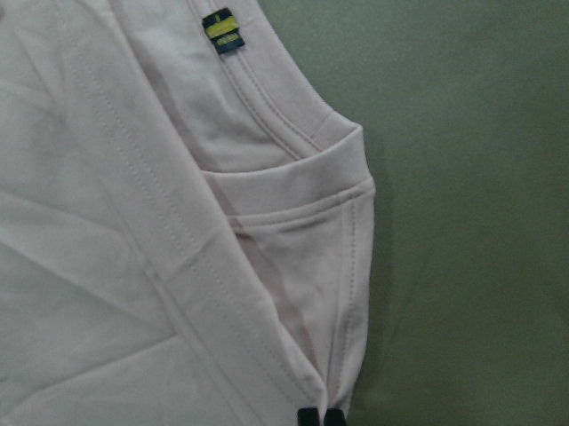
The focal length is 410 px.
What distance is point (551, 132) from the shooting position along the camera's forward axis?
15.1 cm

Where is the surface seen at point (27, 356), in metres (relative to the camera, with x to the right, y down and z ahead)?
(-0.101, 0.056, 0.159)

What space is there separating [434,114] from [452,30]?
0.03m

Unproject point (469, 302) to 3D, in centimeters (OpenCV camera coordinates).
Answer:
(6.7, 3.3, 15.1)

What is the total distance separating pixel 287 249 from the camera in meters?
0.15

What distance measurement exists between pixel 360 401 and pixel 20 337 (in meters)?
0.13

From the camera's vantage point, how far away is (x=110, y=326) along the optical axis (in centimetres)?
15.7

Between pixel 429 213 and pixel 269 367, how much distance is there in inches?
3.19

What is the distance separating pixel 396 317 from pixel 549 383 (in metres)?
0.06

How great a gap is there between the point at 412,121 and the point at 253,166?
0.06 m

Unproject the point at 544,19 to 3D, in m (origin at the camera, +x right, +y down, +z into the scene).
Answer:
(0.097, -0.072, 0.153)

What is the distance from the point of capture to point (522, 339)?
0.15m

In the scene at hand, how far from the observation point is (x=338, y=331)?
151 millimetres

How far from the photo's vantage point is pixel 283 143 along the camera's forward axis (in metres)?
0.16

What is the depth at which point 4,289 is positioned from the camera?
161 millimetres

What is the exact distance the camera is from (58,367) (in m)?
0.16

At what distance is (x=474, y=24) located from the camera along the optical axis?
155 mm

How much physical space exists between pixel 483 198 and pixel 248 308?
0.312 feet
